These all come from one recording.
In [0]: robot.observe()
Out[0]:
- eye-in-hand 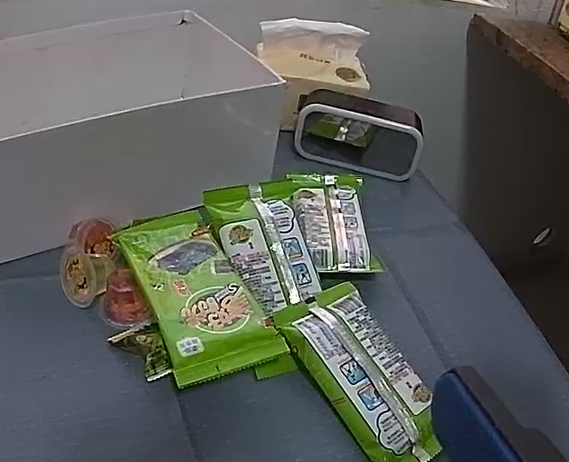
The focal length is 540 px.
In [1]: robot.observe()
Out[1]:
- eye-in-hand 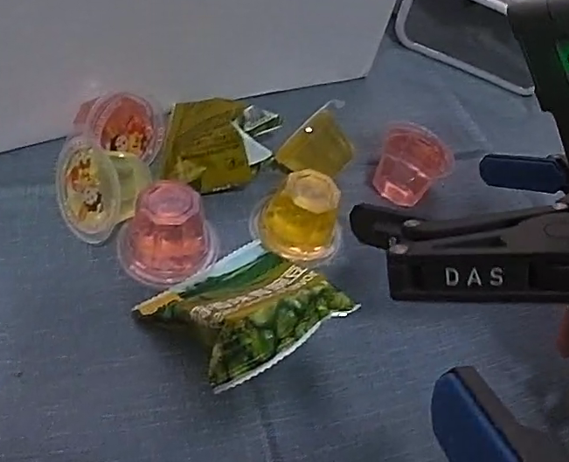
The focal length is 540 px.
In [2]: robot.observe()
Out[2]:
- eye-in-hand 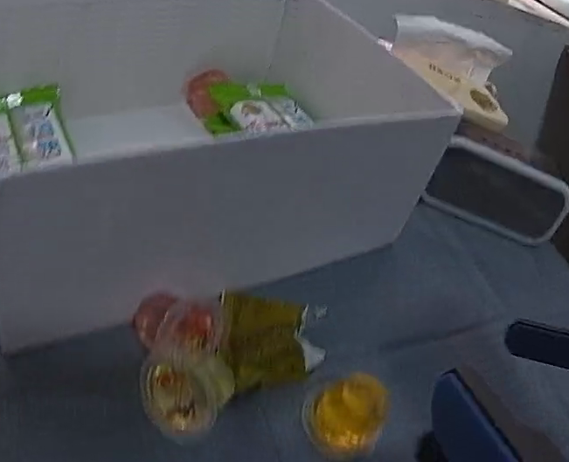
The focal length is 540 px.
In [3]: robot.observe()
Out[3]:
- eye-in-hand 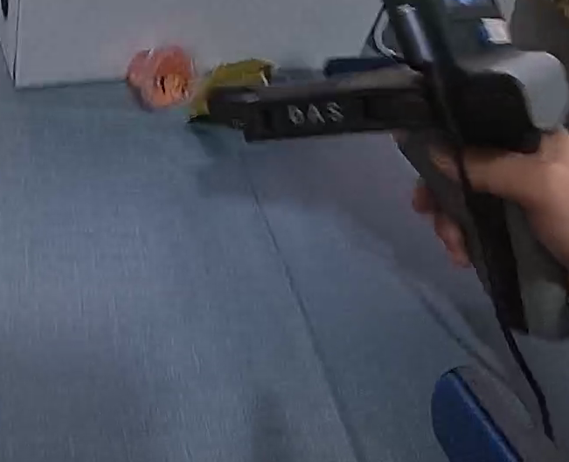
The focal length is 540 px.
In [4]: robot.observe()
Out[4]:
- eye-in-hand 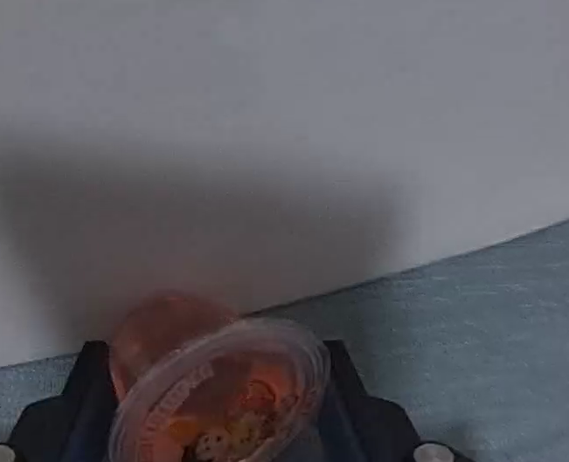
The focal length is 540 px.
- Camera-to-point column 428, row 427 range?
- roughly 4.9 in
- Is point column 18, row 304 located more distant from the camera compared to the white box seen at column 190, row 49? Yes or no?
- yes
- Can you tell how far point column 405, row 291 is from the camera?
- roughly 5.8 in
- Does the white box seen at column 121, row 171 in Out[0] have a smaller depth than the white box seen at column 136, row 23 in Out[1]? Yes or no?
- no
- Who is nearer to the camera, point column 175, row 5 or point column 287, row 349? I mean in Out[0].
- point column 287, row 349
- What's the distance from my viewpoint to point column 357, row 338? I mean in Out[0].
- roughly 15.1 in
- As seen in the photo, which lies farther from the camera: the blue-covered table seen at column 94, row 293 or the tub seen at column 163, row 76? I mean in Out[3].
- the tub
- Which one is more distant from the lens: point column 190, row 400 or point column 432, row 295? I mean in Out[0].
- point column 432, row 295
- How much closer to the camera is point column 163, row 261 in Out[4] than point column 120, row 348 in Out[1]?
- 4.0 in
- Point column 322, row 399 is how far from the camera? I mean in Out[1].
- roughly 8.4 in
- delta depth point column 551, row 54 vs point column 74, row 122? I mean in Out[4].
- roughly 1.0 in
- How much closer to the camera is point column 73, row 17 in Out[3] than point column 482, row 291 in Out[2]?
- 4.7 in
